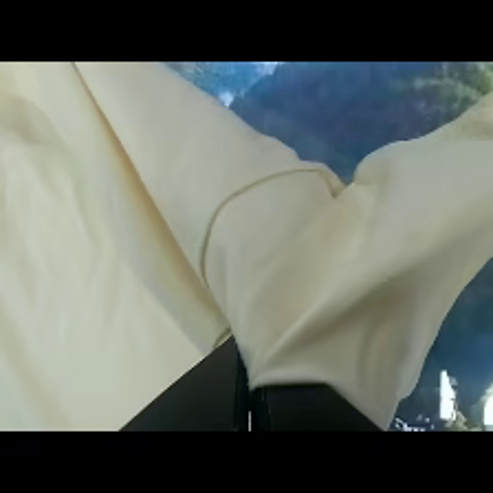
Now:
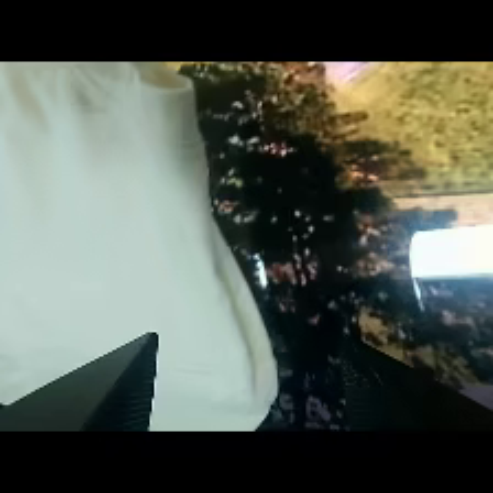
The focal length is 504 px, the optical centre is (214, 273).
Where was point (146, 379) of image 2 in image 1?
on the gripper
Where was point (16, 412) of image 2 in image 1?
on the gripper
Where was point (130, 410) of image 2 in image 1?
on the gripper
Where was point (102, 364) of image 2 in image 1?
on the gripper
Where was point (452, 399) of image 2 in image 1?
on the gripper
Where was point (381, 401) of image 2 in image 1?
on the gripper
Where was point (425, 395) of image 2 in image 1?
on the gripper
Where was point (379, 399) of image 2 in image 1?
on the gripper
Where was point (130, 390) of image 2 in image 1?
on the gripper
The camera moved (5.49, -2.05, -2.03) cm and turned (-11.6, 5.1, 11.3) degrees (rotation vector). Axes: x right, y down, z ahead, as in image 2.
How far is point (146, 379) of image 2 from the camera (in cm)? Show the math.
Match in image 1: it moves with the camera, so can't triangulate
Estimated depth ≈ 15.2 cm
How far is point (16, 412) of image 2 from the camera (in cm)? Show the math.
Match in image 1: it moves with the camera, so can't triangulate
Estimated depth ≈ 10.4 cm
